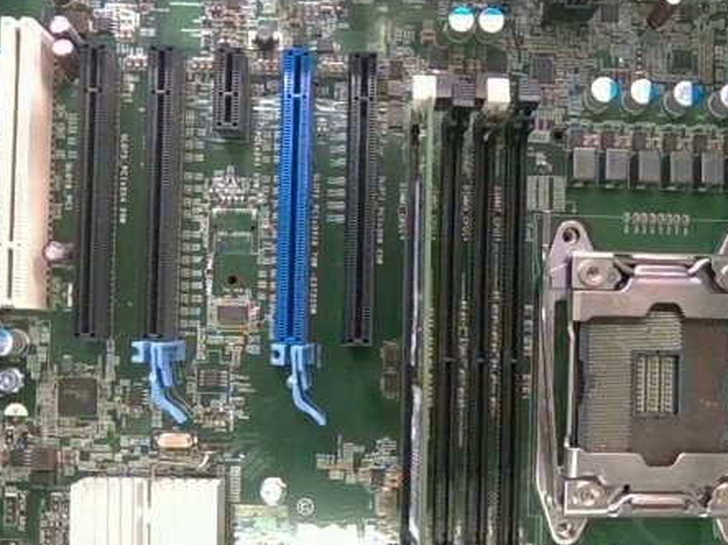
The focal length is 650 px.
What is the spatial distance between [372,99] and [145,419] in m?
0.122

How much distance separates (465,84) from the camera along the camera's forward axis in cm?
19.3

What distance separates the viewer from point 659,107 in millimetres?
210

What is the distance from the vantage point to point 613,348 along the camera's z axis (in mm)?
200

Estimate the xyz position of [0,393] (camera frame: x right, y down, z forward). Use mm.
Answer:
(-113, 38, 203)

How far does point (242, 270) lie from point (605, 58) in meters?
0.136

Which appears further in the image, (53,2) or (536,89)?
(53,2)

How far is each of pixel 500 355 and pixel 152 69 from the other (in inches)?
5.43

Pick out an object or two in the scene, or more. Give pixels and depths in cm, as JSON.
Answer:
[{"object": "ram", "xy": [429, 320], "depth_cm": 20.0}, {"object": "socket", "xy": [659, 370], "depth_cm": 20.0}]

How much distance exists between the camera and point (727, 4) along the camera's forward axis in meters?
0.214

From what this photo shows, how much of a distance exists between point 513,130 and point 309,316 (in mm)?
86

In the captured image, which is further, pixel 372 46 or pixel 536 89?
pixel 372 46

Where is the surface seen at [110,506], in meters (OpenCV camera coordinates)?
(-0.076, 0.070, 0.192)

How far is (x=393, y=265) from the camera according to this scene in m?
0.206

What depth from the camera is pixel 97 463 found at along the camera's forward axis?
0.201m

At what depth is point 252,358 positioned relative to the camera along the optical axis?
204mm

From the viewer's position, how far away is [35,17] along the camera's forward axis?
0.214 meters
